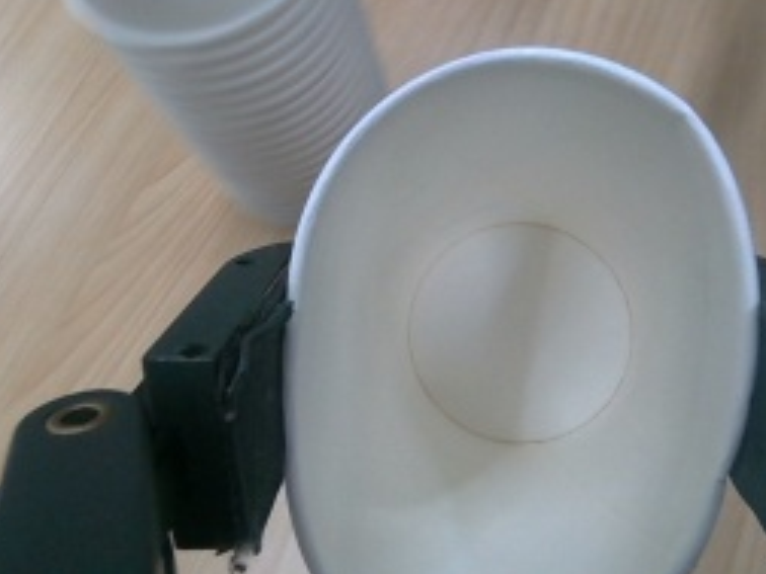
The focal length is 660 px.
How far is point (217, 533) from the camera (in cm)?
7.9
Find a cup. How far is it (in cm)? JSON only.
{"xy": [518, 393], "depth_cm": 13.4}
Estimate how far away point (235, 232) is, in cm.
25.2
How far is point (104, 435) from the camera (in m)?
0.069
